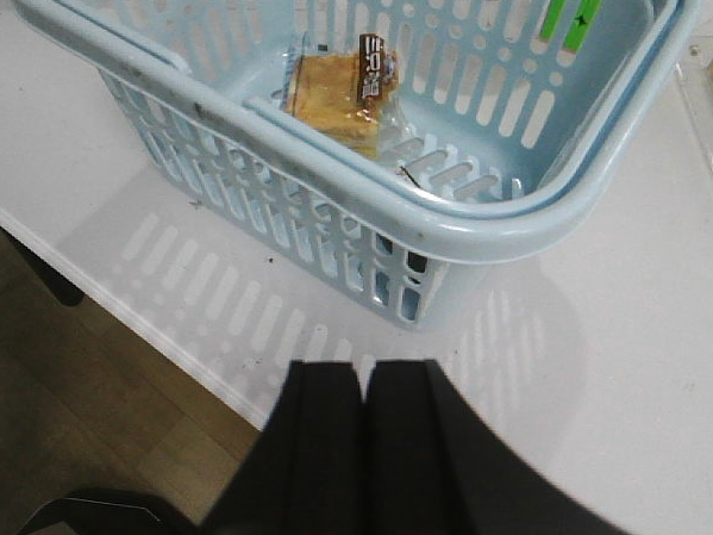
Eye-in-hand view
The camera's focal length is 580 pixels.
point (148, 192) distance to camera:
17 in.
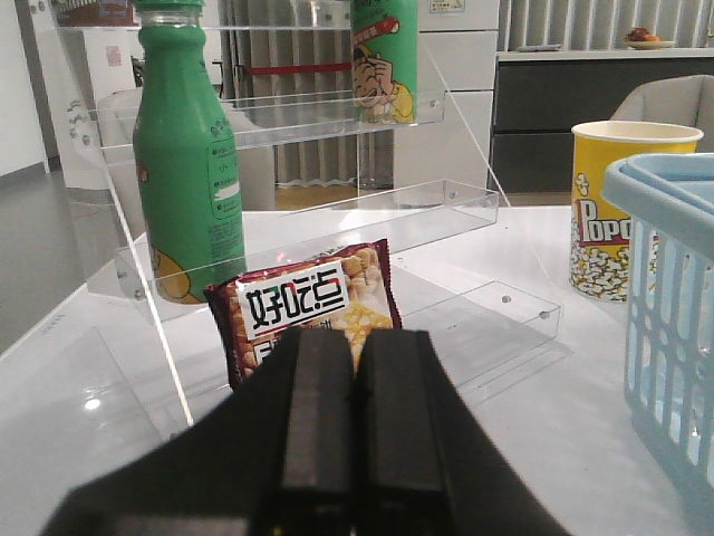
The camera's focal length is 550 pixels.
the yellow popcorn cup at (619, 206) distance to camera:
13 in.
